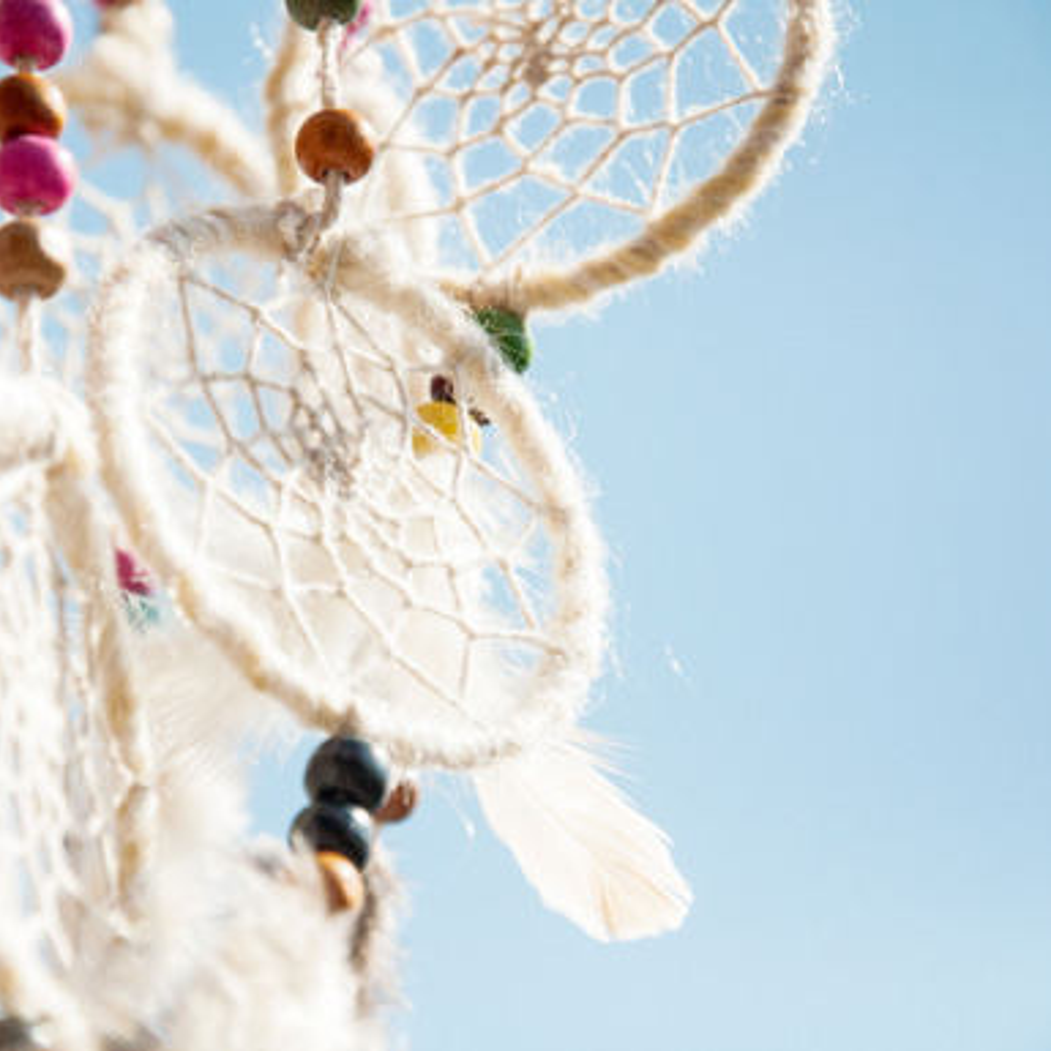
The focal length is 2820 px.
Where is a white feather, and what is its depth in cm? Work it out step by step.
Position in the image: (582, 842)
Endpoints: (511, 762), (667, 929)
Span in the image = √((667 − 511)² + (929 − 762)²) = 229 px
Real span ≈ 3.8 cm
Depth = focal length × real span ÷ span in the image = 2820 × 3.8 ÷ 229 = 46.8 cm
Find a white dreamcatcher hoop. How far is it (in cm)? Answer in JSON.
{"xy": [17, 686], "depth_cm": 38.9}
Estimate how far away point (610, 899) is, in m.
0.470
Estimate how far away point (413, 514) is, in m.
0.466
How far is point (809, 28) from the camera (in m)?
0.489
